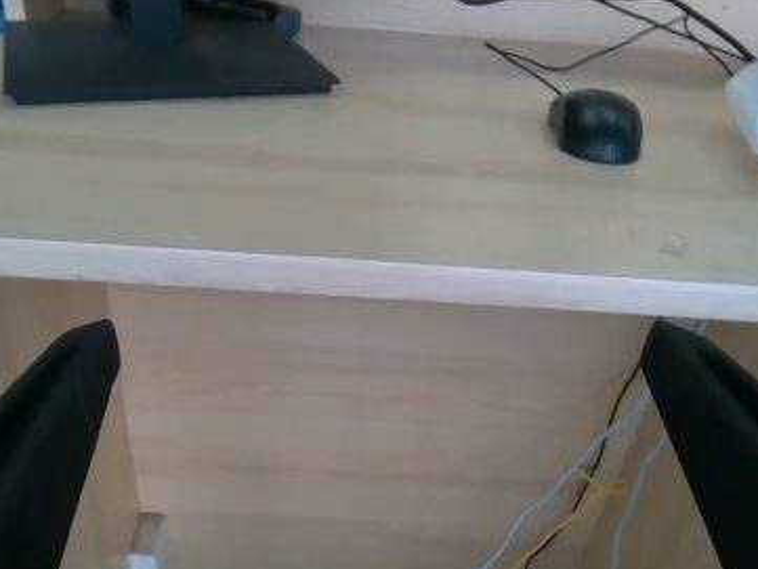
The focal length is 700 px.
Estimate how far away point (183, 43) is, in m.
0.546
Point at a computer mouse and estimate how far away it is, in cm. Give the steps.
Pixel: (595, 122)
Opposite edges: (551, 125), (641, 125)
Size in pixels = 641 - 551 = 90 px
Physical size ≈ 5.5 cm
Depth = focal length · physical size / size in pixels = 700 · 5.5 / 90 = 42.8 cm
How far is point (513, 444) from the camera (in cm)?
102.7
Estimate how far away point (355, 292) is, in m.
0.306
